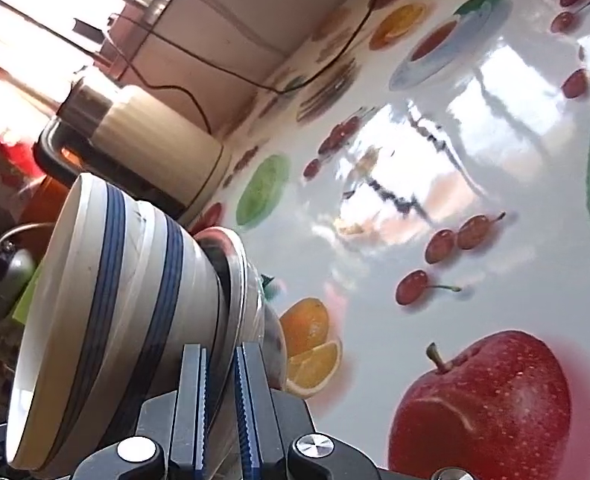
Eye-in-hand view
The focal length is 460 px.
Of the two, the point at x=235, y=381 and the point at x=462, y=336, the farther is the point at x=462, y=336.
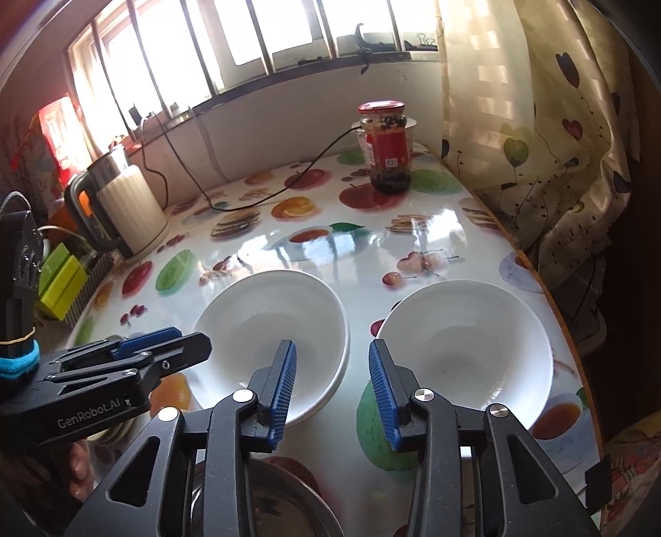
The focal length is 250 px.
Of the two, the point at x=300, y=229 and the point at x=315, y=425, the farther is the point at x=300, y=229.
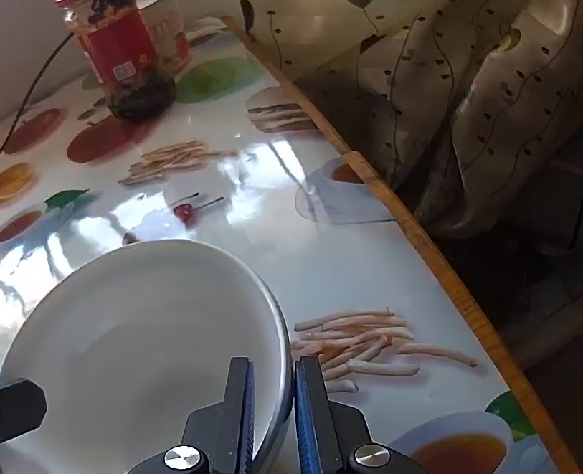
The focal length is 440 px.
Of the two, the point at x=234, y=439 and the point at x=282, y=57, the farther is the point at x=282, y=57.
